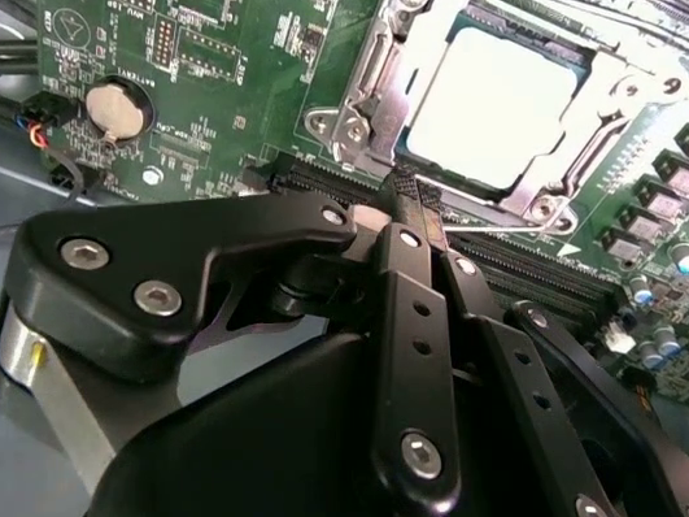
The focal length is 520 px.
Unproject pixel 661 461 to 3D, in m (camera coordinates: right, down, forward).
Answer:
(0.053, 0.034, 0.085)

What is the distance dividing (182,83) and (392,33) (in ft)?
0.240

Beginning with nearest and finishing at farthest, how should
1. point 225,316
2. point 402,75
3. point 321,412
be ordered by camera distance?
point 321,412 < point 225,316 < point 402,75

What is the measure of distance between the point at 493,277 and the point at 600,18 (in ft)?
0.322

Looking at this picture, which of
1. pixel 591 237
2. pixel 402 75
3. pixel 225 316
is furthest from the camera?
pixel 591 237

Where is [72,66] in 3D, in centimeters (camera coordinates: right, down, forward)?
(-9.2, -6.5, 17.4)

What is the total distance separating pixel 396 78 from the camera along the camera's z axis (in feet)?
0.499

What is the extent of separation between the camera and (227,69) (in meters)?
0.166

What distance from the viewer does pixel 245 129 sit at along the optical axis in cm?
17.9

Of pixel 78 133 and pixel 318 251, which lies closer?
pixel 318 251

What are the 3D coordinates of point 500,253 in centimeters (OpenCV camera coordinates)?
(5.9, -0.2, 19.3)

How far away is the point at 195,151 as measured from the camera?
0.187 metres

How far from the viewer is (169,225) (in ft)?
0.283

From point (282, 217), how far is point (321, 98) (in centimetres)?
7.8

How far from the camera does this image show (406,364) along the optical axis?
76 mm

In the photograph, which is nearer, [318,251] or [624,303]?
[318,251]

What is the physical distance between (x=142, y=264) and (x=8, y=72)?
0.531ft

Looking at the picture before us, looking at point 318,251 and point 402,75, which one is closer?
point 318,251

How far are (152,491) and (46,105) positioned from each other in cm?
16.5

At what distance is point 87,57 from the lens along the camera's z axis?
0.171 m

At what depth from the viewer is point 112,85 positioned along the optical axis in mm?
170

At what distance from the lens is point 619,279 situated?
19.4 centimetres

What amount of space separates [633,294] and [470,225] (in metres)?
0.067
